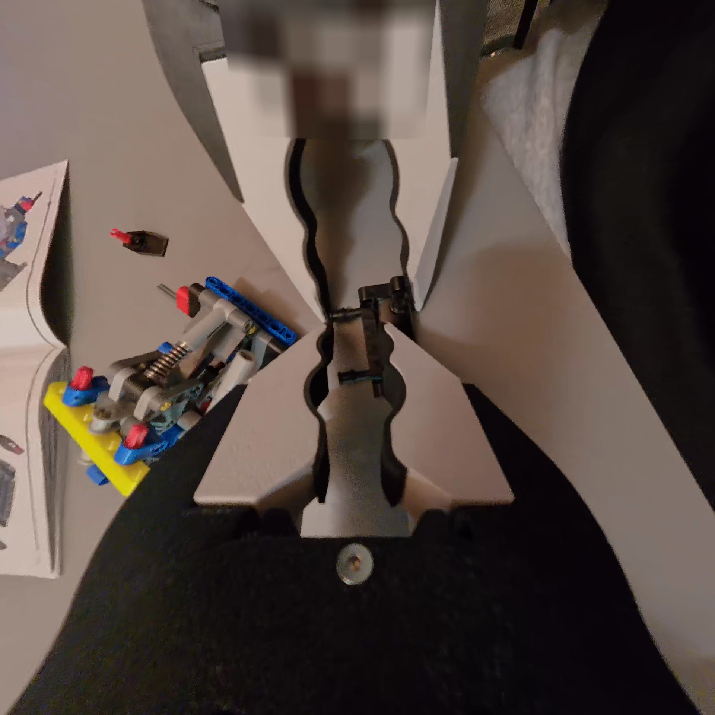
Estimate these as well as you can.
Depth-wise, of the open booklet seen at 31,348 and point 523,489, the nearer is point 523,489.
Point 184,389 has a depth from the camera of 0.12 meters.
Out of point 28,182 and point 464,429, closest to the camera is point 464,429.
